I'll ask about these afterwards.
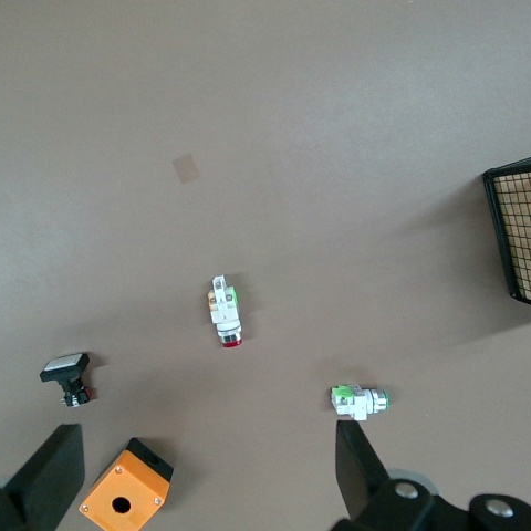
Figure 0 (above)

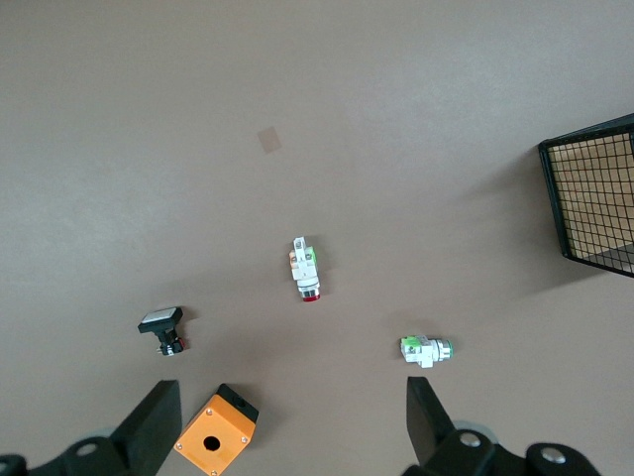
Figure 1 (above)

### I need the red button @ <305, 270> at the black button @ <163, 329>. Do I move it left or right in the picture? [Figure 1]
left

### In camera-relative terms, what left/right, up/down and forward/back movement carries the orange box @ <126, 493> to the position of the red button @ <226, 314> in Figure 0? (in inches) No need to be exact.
right 5 in, up 8 in, back 0 in

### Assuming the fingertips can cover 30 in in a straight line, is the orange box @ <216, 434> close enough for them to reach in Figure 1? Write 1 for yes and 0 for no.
1

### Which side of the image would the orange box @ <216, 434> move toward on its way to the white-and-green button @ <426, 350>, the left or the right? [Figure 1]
right

